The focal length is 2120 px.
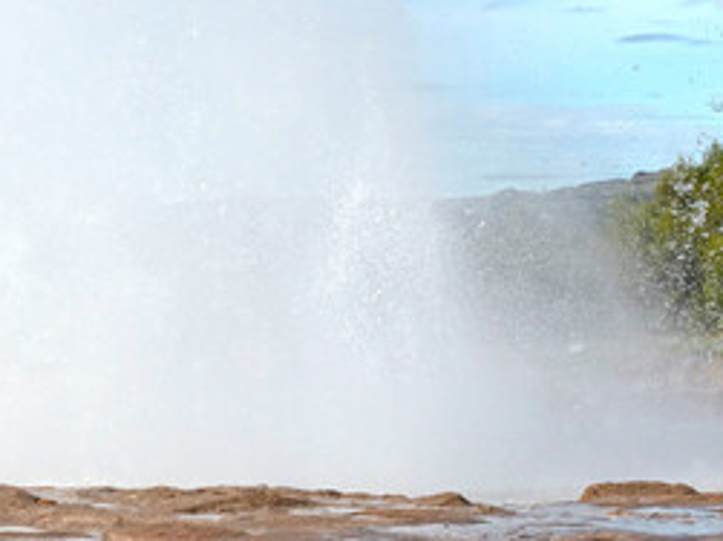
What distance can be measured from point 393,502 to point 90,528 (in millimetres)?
2422

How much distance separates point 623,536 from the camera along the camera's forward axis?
13.1 m

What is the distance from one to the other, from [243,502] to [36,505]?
4.86 feet

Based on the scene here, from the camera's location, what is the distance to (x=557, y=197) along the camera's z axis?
65.7m

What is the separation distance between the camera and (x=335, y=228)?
20818 mm

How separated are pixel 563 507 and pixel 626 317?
3508cm

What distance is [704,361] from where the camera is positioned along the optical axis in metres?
42.4

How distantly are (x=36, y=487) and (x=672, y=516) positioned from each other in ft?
16.4

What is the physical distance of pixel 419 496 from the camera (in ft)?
53.9

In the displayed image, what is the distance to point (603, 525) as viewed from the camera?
13942 mm

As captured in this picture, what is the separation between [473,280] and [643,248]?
38.7m

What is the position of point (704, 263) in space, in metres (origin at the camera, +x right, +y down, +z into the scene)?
(9.16, -0.19, 58.33)

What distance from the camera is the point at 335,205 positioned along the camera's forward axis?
20.9 metres

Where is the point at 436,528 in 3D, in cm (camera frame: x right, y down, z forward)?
(48, 166, 1375)

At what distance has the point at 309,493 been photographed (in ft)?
51.0

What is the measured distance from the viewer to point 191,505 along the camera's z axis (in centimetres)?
1489

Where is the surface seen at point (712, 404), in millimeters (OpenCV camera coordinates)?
(4720, 1814, 29301)

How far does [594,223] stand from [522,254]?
23.1m
